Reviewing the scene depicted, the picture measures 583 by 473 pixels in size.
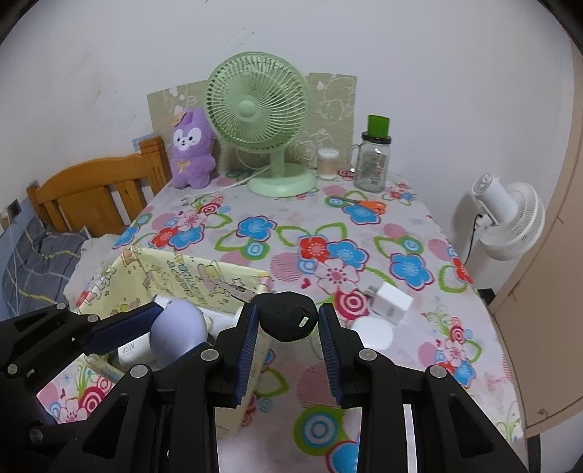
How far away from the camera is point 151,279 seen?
0.279 metres

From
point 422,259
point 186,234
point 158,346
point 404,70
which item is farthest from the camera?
point 404,70

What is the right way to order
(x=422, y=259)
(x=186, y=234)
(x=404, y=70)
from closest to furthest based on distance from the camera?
(x=422, y=259) < (x=186, y=234) < (x=404, y=70)

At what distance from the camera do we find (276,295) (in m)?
0.131

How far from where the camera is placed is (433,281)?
32.8cm

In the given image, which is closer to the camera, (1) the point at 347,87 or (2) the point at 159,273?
(2) the point at 159,273

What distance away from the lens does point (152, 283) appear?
0.284 m

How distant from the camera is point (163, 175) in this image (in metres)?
0.636

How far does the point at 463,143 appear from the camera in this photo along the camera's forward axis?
57.0cm

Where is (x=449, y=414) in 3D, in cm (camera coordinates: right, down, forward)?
(4.6, 5.0, 4.1)

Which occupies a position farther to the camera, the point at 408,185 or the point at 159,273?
the point at 408,185

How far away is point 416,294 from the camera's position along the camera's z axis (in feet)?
1.015

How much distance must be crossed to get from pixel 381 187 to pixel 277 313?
51.1 centimetres

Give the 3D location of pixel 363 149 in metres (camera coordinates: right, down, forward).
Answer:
(0.169, -0.205, 0.512)

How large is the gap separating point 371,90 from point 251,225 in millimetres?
479

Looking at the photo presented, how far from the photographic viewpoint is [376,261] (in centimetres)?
36.8

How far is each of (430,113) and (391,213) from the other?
372 millimetres

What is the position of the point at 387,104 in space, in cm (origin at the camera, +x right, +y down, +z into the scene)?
(26.4, -36.9, 54.1)

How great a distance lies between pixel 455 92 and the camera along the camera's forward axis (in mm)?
474

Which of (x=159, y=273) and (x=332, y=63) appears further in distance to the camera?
(x=332, y=63)

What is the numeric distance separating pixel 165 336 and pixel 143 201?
77.8 cm

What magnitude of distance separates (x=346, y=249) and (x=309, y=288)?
0.107 m

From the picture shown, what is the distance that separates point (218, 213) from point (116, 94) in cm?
57.0
